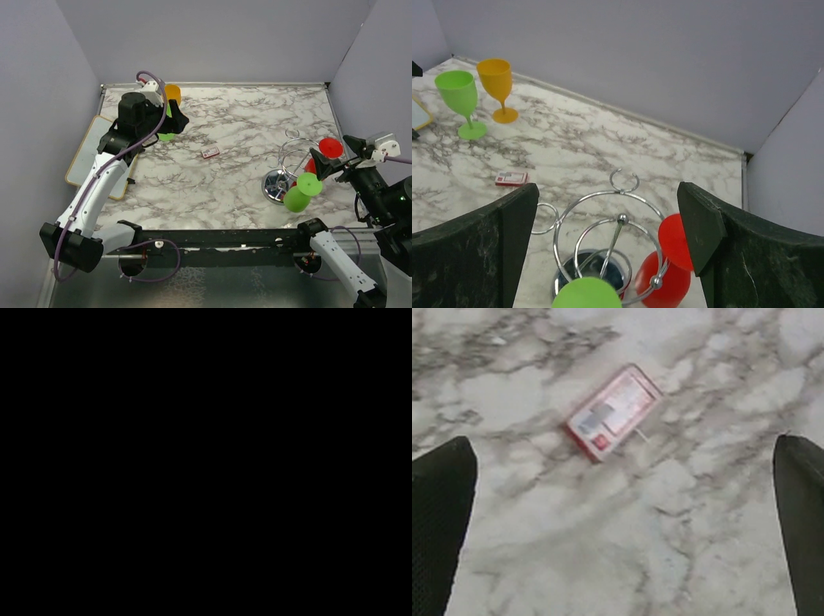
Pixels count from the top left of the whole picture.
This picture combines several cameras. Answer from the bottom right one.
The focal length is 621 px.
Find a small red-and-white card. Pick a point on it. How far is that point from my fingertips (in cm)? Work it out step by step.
Where the fingertips would meet: pixel (624, 450), depth ≈ 14.9 cm
Small red-and-white card: pixel (614, 412), depth ≈ 43.8 cm
Ahead = object depth − fingertip depth = 43.8 − 14.9 = 28.9 cm
Right of the fingertips ≈ -2.1 cm
Down from the fingertips ≈ 1.0 cm
Straight-line distance = √(ahead² + right² + down²) = √(28.9² + (-2.1)² + 1.0²) = 29.0 cm
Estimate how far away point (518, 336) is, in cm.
44.4
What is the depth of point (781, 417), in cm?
50.3
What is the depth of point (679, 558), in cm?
44.2
